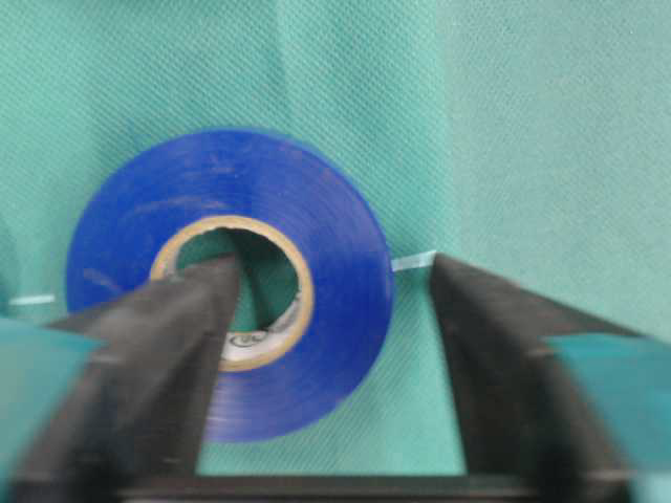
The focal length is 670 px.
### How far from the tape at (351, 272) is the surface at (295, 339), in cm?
Somewhere around 2.1cm.

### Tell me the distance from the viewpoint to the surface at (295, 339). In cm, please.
It's 15.6cm away.

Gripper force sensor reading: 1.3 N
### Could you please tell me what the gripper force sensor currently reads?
The gripper force sensor reads 1.3 N.

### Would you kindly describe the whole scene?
A roll of blue tape with a tan core lies on green, finely textured fabric. Blurry dark gripper fingers with teal parts reach in from the lower left and lower right.

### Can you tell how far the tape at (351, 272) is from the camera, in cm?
The camera is 15.3cm from the tape at (351, 272).

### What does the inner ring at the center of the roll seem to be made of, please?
The inner ring seems to be made of cardboard.

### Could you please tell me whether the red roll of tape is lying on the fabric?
There is a roll of tape on the fabric, but it is blue rather than red.

